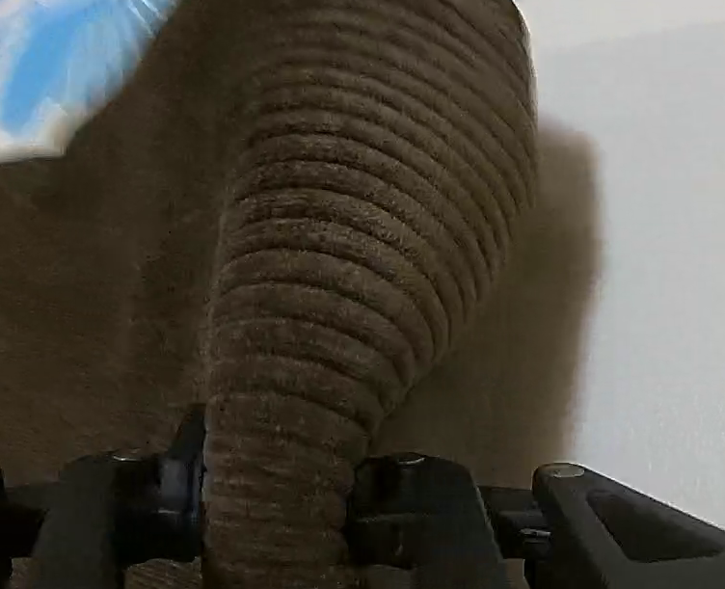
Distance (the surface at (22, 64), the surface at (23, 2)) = 15.2 cm
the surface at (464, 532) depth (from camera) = 8.0 cm
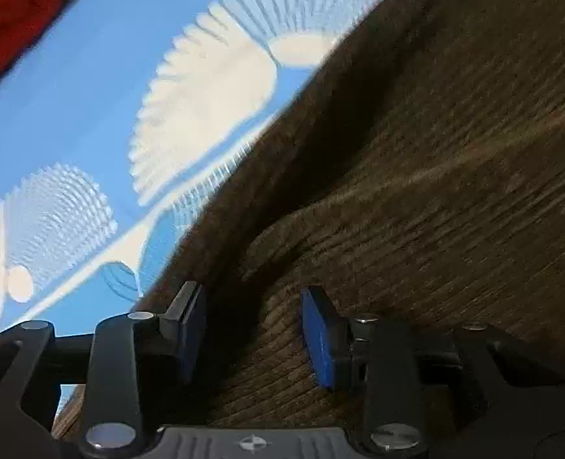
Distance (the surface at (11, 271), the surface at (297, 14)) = 34.4 cm
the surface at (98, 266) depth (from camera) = 34.2 cm
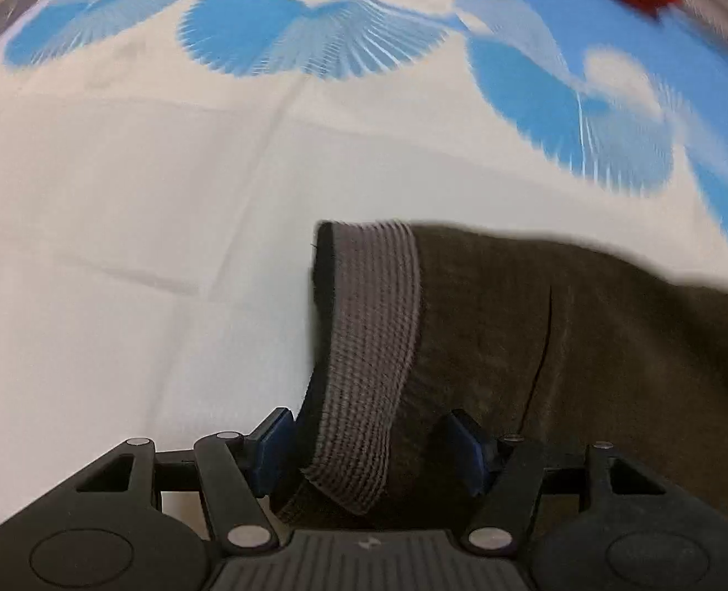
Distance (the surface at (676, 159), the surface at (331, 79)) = 38.6 cm
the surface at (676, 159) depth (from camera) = 35.6 cm
